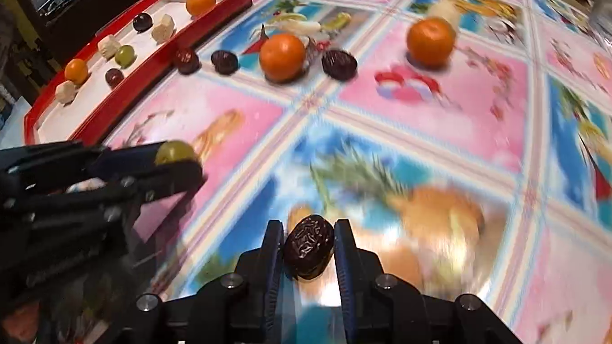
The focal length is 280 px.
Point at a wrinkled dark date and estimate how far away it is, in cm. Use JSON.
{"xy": [308, 245], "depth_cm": 11.2}
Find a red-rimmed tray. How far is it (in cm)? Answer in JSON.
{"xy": [109, 107], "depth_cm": 19.1}
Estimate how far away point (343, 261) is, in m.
0.093
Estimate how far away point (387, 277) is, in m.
0.078
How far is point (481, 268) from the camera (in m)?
0.105
